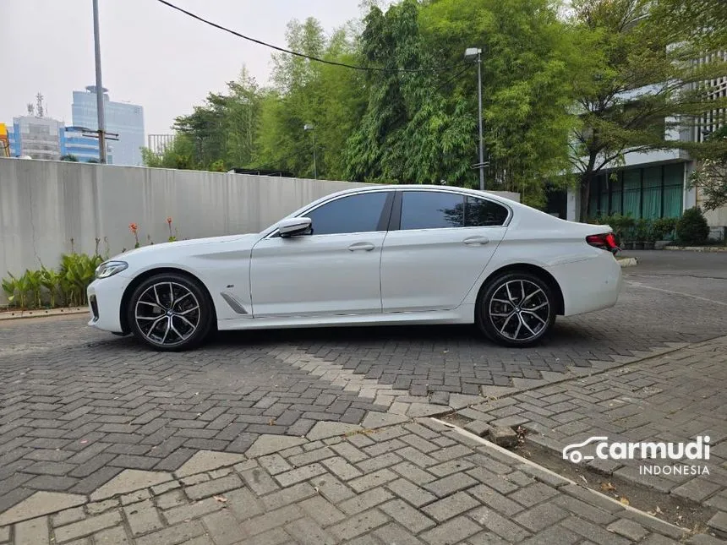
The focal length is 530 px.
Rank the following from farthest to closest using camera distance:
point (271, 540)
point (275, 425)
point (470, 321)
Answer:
point (470, 321) → point (275, 425) → point (271, 540)

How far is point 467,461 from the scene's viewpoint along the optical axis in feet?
8.66

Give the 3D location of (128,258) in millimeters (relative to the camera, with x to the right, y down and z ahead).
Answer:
(-2171, -133, 4871)

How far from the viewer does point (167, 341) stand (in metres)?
4.85

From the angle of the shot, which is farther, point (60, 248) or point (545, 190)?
point (545, 190)

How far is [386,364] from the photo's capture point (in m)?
4.37

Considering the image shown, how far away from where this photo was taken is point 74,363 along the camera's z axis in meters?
4.58

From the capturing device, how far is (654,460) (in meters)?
2.69

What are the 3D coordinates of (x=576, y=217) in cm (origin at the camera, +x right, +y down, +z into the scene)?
(1467, -379, 3644)

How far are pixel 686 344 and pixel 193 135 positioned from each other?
200ft

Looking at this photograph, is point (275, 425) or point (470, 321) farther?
point (470, 321)

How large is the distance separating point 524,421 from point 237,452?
1.67m

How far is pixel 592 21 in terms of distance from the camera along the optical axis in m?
23.5

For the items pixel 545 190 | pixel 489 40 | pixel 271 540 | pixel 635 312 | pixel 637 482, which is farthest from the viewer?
pixel 545 190

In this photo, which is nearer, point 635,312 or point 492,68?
point 635,312

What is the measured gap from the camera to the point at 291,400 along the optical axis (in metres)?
3.51

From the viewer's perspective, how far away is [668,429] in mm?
3037

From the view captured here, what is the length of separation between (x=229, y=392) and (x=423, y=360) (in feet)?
5.46

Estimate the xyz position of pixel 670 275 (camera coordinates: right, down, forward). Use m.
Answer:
(7.35, 0.06, 12.63)

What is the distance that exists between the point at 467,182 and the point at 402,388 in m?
17.8

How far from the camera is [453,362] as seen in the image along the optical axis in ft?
14.5

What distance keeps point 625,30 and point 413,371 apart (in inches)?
1014

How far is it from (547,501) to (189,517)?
1.52 metres
